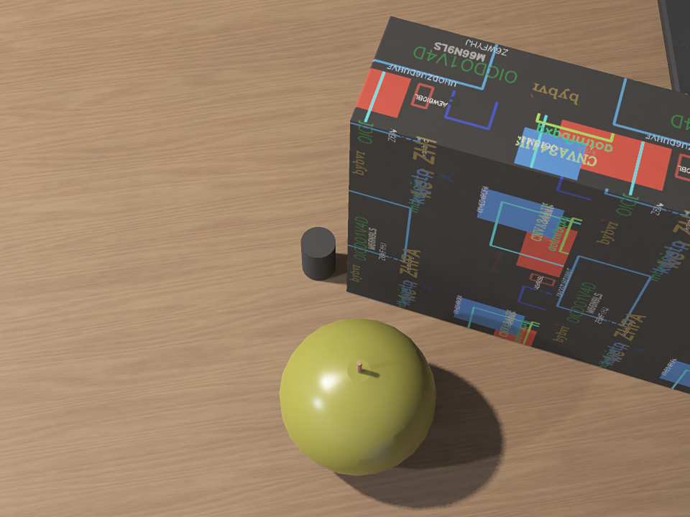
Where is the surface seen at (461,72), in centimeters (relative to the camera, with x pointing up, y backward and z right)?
(8.0, -48.5, 5.0)

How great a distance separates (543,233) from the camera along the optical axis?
0.505m

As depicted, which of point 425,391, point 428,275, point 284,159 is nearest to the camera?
point 425,391

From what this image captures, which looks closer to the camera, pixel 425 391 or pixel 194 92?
pixel 425 391

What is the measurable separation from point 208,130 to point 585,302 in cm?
25.4

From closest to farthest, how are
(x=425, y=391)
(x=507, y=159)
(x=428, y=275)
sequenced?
(x=507, y=159) → (x=425, y=391) → (x=428, y=275)

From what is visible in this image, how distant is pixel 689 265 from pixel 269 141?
0.276 meters

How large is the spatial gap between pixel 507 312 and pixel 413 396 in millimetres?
81

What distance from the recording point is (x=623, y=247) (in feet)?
1.622

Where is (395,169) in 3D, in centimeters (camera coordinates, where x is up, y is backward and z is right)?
(3.9, -49.8, 2.2)

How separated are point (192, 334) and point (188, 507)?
0.311ft

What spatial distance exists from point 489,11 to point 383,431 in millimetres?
311

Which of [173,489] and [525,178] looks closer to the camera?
[525,178]

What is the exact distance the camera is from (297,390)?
1.769 feet

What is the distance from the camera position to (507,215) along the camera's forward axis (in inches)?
19.77

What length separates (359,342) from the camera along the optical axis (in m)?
0.540

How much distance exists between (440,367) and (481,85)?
183 mm

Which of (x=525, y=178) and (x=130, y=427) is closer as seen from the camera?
(x=525, y=178)

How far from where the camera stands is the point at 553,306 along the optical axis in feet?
1.851

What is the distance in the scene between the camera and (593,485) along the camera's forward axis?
0.581m

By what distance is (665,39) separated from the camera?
70.1cm

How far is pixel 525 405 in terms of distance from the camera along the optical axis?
0.600m

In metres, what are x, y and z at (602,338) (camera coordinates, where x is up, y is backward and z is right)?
(-0.041, -0.578, 0.131)
